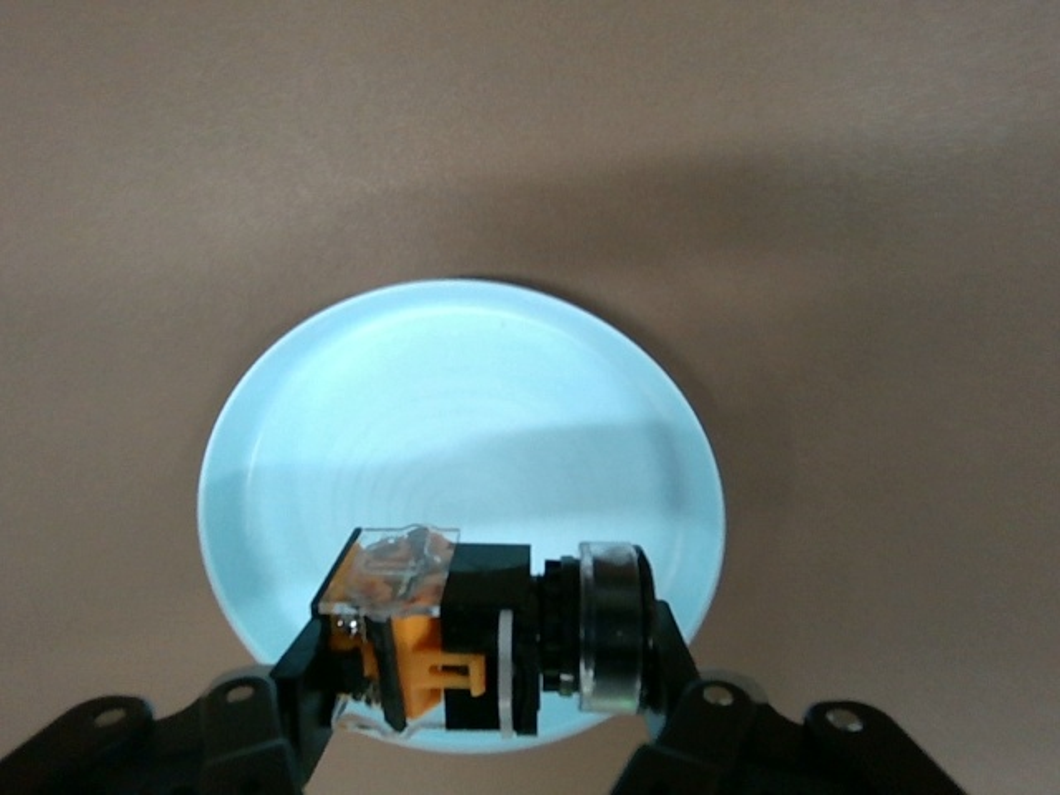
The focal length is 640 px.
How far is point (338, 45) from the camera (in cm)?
19.5
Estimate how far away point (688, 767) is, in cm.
8.6
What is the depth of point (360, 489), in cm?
23.4
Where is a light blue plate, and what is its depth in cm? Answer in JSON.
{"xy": [484, 409], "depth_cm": 22.4}
